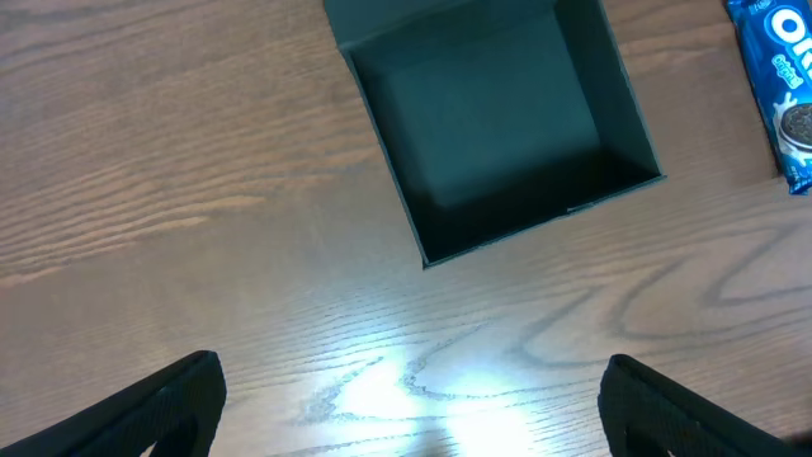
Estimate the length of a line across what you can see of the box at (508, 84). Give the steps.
Actual size ≈ 21.1 cm
Opposite edges: (376, 133), (616, 46)
Size in the image = √((616 − 376)² + (133 − 46)²) = 255 px
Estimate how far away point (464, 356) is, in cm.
40.4
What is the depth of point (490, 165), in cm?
39.3
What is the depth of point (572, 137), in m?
0.39
